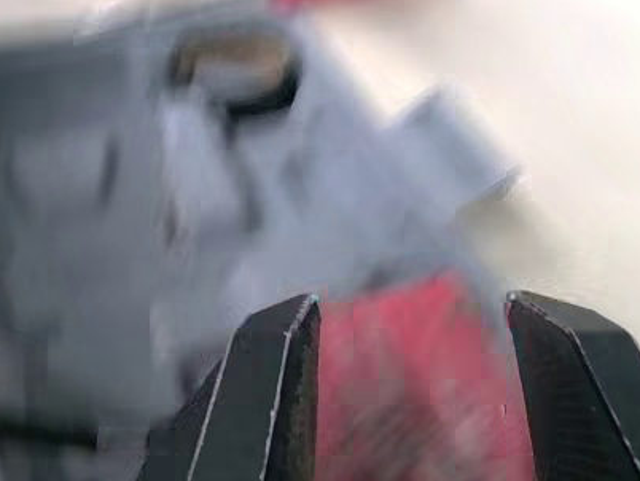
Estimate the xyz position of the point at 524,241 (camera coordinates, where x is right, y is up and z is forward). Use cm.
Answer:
(5.6, 0.0, 17.1)

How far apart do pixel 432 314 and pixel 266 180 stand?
2.56 inches

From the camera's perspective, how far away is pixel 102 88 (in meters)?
0.197

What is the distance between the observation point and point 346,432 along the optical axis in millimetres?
117

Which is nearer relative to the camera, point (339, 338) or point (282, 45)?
point (339, 338)

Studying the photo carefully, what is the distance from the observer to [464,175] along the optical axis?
17.5cm

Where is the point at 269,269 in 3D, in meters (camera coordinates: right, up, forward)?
(-0.012, -0.007, 0.153)

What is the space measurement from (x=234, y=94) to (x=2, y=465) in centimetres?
12.4

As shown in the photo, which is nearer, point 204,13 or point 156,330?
point 156,330

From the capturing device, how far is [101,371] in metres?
0.130

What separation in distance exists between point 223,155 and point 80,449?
9.1 cm

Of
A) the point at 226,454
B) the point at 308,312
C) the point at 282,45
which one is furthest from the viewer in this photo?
the point at 282,45

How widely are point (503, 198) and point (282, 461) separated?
0.139m

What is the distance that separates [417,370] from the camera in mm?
124

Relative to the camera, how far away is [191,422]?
2.52 inches

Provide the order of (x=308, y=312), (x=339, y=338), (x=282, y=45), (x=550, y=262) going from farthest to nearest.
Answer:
(x=282, y=45) > (x=550, y=262) > (x=339, y=338) > (x=308, y=312)

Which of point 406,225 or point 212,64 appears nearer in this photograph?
point 406,225

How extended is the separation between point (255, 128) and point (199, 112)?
0.71 inches

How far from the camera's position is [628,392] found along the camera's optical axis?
0.062 meters

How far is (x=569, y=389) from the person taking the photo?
69 mm

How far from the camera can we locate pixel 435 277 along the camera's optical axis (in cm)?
15.0

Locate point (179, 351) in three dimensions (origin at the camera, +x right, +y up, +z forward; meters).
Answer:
(-0.030, -0.024, 0.135)
